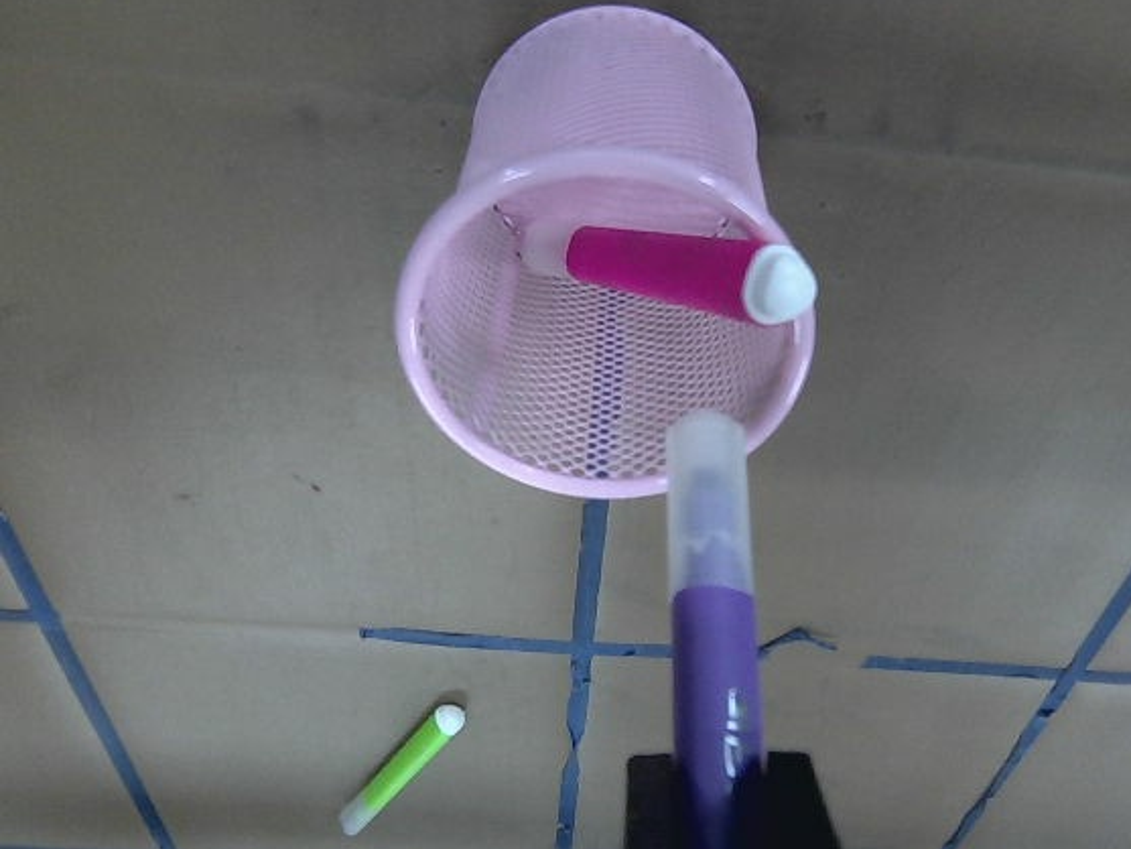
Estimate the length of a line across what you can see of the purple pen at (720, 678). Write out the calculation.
True size ≈ 1.3 cm
Edges: (675, 681), (758, 676)
Size in pixels = √((758 - 675)² + (681 - 676)²) = 83 px
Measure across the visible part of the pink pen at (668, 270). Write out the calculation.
True size ≈ 1.5 cm
Edges: (664, 302), (674, 233)
Size in pixels = √((674 - 664)² + (302 - 233)²) = 70 px
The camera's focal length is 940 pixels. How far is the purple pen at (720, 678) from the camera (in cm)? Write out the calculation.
Depth = focal length × true size / size in pixels = 940 × 1.3 / 83 = 14.7 cm
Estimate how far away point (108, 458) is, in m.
0.351
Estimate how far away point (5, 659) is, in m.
0.436
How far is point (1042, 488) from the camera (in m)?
0.368
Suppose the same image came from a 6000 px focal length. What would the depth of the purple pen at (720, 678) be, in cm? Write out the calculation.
Depth = focal length × true size / size in pixels = 6000 × 1.3 / 83 = 94.0 cm
